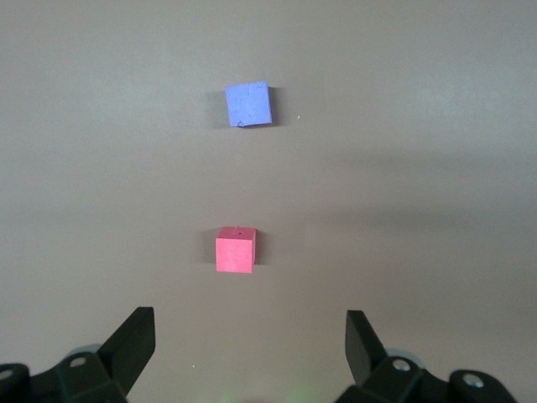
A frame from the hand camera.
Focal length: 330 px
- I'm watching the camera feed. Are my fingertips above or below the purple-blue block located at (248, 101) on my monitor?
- Below
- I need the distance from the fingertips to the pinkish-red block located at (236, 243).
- 369 millimetres
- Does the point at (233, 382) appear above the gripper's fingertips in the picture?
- No
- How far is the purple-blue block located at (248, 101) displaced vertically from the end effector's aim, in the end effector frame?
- Up by 186 millimetres
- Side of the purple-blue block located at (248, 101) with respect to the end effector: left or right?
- Left
